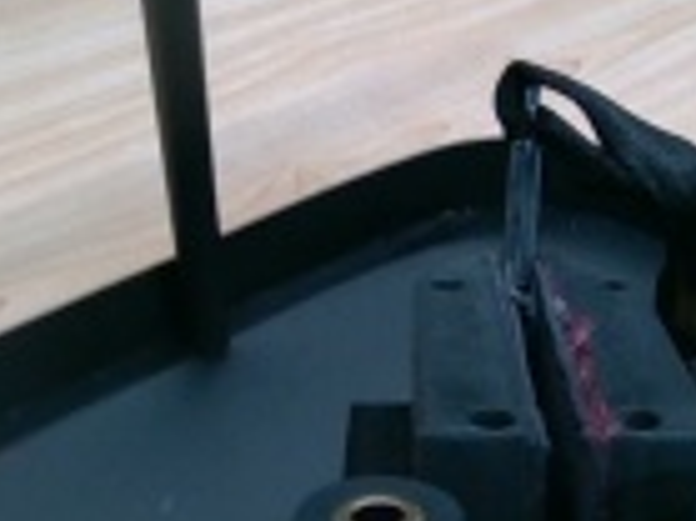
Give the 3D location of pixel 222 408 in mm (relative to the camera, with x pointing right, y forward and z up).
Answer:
(-34, 301, -41)

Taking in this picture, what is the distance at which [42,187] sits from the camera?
0.37 m

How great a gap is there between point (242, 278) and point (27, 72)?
0.15 metres

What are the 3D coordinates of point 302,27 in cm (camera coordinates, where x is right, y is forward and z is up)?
(-1.7, 43.3, 9.2)

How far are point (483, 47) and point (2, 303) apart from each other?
20.6cm

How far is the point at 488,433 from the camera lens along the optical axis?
0.08 metres

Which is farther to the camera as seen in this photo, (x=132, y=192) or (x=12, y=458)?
(x=132, y=192)

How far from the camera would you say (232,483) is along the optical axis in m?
0.28

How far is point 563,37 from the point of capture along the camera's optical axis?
43.1 cm

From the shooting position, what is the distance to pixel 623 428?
0.08m

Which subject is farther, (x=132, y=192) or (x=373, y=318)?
(x=132, y=192)

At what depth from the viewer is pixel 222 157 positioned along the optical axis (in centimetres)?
37.8

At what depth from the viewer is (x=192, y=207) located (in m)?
0.27

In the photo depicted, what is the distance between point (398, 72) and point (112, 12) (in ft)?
0.38

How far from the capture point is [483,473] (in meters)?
0.08

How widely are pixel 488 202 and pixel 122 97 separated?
0.14 metres

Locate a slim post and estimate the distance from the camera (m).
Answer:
(177, 62), 0.235 m
